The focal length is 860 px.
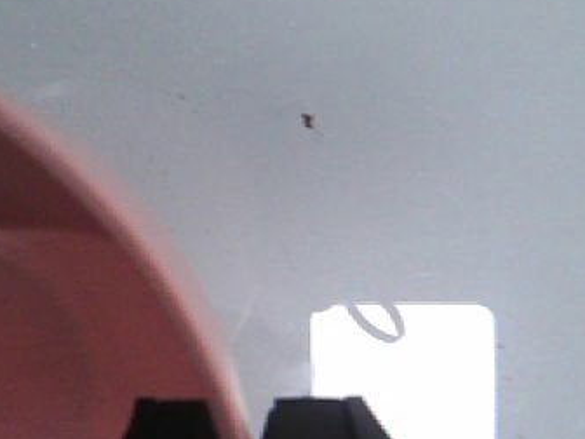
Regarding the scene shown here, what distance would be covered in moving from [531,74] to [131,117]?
0.106 meters

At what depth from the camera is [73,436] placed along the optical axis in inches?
6.57

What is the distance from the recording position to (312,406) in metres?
0.108

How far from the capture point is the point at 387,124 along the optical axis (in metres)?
0.231

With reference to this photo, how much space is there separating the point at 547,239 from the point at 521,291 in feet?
0.052

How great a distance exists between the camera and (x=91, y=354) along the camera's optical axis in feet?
0.555

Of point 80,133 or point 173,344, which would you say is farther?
point 80,133

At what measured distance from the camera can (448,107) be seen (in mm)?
232

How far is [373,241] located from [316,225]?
0.016 m

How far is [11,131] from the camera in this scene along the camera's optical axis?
0.218 meters

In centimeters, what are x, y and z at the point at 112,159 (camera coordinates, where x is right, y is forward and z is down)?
(-4.8, 22.4, -1.6)

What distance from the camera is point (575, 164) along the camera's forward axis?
0.236 meters

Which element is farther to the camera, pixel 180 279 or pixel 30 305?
pixel 180 279

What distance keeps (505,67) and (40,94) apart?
123mm

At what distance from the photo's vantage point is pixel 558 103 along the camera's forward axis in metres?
0.234

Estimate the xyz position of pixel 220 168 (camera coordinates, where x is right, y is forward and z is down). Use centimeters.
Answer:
(-1.9, 22.7, -1.4)

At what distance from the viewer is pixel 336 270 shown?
0.770 ft

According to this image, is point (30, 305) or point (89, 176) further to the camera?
point (89, 176)

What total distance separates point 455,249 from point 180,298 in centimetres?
7.6

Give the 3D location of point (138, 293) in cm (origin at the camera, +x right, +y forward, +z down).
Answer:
(-3.1, 17.2, 1.5)

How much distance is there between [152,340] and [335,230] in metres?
0.076
